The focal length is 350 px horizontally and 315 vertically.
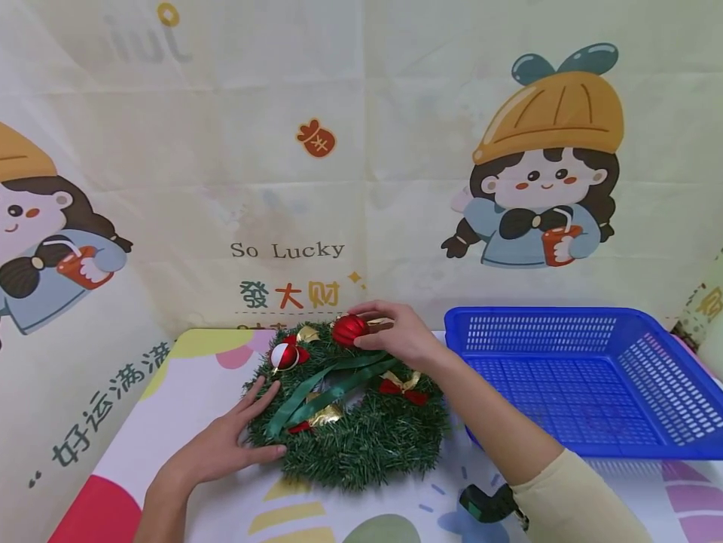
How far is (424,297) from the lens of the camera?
2.227ft

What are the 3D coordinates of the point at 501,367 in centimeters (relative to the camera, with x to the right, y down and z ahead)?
(25.0, 19.2, 62.0)

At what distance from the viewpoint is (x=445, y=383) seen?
1.328 ft

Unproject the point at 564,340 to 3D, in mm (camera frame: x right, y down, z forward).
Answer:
(374, 140, 637)

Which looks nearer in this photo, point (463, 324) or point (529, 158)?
point (529, 158)

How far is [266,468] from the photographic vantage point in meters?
0.504

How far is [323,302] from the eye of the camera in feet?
2.305

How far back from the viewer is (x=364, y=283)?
673 millimetres

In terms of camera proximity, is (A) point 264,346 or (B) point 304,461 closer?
(B) point 304,461

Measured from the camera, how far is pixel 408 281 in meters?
0.666

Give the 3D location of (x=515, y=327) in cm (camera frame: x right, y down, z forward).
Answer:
(27.9, 11.3, 62.9)

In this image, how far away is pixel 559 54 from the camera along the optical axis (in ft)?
1.492

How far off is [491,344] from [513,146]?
0.380 m

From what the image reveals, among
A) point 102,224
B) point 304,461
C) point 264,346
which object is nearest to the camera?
point 304,461

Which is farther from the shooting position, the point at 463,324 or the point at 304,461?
the point at 463,324

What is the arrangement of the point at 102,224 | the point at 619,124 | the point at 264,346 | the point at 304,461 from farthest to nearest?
the point at 264,346, the point at 102,224, the point at 619,124, the point at 304,461

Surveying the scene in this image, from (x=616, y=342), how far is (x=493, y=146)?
43.8 centimetres

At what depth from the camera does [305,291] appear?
690 millimetres

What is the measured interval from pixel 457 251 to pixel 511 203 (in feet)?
0.415

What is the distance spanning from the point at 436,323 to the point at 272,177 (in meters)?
0.434

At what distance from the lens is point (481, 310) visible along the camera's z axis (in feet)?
1.989

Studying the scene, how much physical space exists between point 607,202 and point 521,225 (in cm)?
14.0

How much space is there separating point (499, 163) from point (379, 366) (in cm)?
41.1
